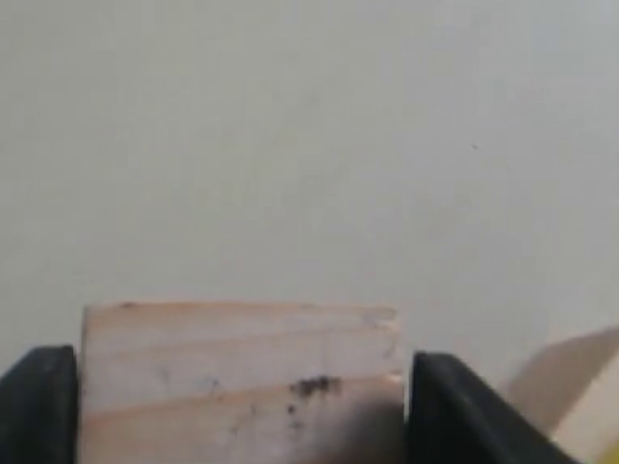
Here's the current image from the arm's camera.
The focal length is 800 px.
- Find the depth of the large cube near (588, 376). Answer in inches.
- 10.0in or so.
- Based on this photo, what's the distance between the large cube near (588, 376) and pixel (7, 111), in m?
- That's roughly 0.238m.
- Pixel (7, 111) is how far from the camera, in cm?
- Approximately 32.1cm.
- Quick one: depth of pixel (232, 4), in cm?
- It's about 34.2cm away.
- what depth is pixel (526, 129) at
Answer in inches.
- I'd say 13.5in.
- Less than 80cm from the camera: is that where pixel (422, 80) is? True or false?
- true
